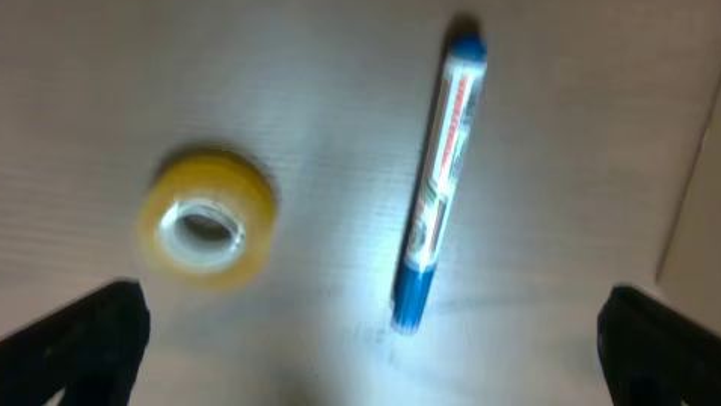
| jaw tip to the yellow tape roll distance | 0.14 meters |
